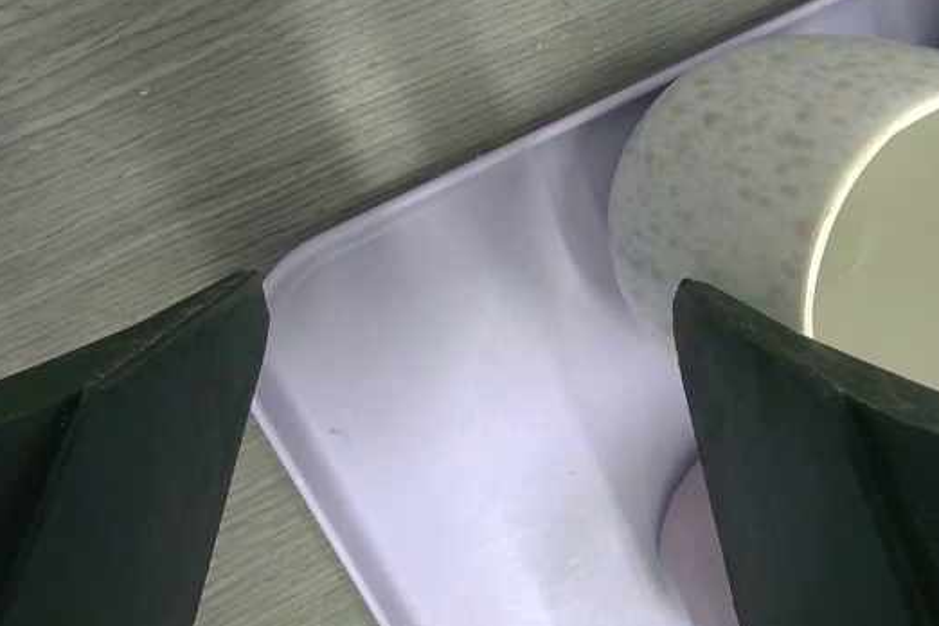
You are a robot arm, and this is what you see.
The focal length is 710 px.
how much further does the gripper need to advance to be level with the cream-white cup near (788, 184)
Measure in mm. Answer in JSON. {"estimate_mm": 9}
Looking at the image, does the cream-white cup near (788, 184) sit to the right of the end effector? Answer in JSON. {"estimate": true}
